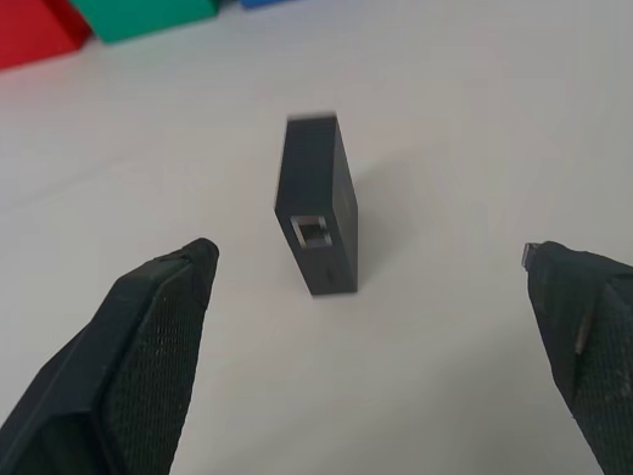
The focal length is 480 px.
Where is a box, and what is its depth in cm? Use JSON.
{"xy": [319, 210], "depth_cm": 15.0}
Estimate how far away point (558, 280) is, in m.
0.085
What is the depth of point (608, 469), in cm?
7.2
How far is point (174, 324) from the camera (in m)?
0.078
